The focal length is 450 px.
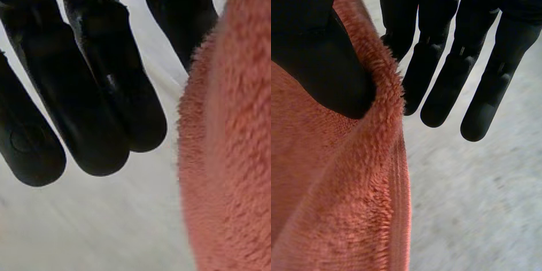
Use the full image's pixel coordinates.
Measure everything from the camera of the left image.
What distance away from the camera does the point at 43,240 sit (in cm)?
54.9

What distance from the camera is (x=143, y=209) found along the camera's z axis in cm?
54.9

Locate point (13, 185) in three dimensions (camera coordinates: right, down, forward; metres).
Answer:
(-0.159, 0.066, 0.589)

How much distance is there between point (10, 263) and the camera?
1.776 feet

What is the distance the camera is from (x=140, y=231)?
1.760 feet

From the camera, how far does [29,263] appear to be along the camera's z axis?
1.765 ft

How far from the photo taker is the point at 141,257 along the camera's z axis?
52.2 centimetres

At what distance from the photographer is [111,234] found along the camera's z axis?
54.0cm

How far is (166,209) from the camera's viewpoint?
1.788 ft

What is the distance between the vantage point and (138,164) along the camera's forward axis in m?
0.58
